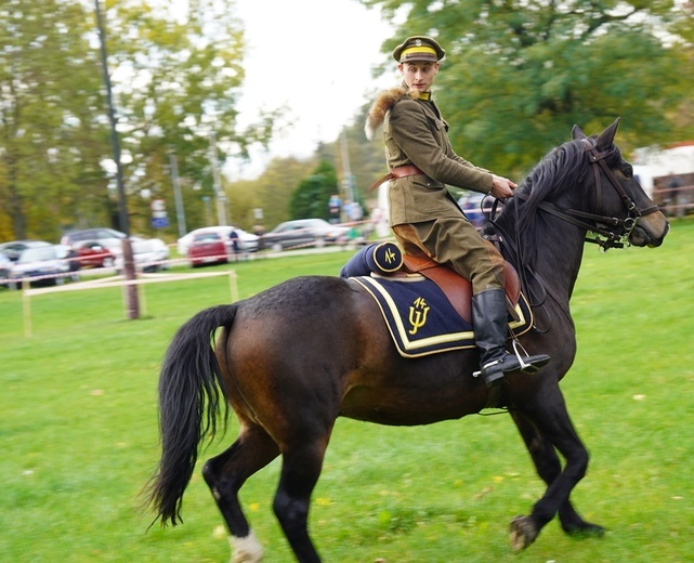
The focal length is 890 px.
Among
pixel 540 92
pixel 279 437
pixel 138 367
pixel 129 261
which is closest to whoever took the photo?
pixel 279 437

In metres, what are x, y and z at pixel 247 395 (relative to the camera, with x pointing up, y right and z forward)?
(-0.70, -0.61, 5.50)

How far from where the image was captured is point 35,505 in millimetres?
7668

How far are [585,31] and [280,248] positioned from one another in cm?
1897

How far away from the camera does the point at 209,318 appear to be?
5605mm

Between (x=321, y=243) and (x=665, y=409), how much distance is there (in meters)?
32.0

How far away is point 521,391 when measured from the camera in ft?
19.4

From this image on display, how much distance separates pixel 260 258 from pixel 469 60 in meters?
13.3

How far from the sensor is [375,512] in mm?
6891

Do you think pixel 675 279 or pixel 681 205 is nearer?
pixel 675 279

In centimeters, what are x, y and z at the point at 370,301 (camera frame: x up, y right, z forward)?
(-13, 15, 572)

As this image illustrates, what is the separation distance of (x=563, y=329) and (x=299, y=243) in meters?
38.2

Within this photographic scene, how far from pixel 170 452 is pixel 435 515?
7.21ft

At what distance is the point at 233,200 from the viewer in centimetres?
6944

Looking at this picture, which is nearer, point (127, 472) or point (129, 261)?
point (127, 472)

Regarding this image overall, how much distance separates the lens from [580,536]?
610 centimetres

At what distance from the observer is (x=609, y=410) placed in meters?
9.10

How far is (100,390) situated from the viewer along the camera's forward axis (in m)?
12.4

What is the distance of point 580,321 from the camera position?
46.0 feet

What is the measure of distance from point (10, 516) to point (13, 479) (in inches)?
45.7

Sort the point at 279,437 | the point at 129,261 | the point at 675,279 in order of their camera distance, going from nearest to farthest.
the point at 279,437 < the point at 675,279 < the point at 129,261

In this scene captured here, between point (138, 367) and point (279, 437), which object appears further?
point (138, 367)

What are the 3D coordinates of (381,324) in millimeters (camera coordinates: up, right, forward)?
(-271, 219, 5652)
